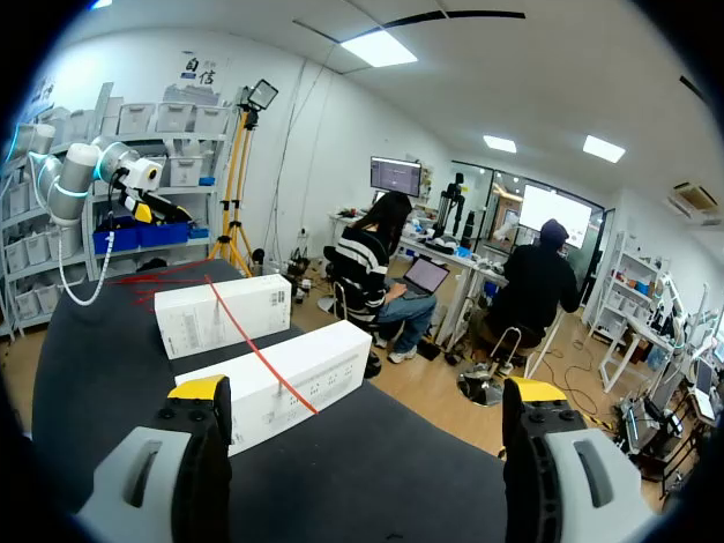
Q: What's the z-distance of the surface at (433, 321) from the camera (meters)? Roughly is fine. Leave out the unit.
A: 2.1
Q: Which one is closer up, the surface at (433, 129) or the surface at (262, 206)?
A: surface at (262, 206)
Q: Find the depth of the surface at (439, 319). Measure in meters. Roughly is fine. Leave out the unit.
A: 2.1
Q: Is the surface at (336, 448) out past 0.1 meters from the camera?
A: Yes
Q: Along the viewing direction, how far away is the surface at (314, 208) (meters)? Roughly is fine. Leave out the unit.
A: 3.1
Q: the camera and the surface at (477, 151) more than 10 meters apart?
A: No
Q: The surface at (262, 206) is how far from the surface at (439, 319) (meters)? Roughly is fine. Leave out the unit.
A: 2.2
Q: Determine the distance from the surface at (314, 208) to the surface at (336, 448). Measure in meters. Roughly is fine. Leave out the unit.
A: 3.1
